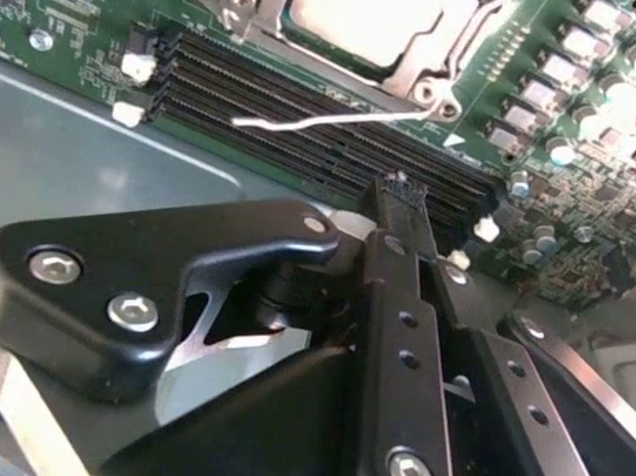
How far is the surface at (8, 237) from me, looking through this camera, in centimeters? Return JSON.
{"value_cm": 7.6}

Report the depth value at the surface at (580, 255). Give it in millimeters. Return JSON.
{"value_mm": 235}

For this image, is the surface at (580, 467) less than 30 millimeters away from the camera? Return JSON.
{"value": false}

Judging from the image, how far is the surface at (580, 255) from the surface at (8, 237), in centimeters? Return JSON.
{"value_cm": 22.5}

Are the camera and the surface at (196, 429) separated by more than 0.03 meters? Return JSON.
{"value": true}

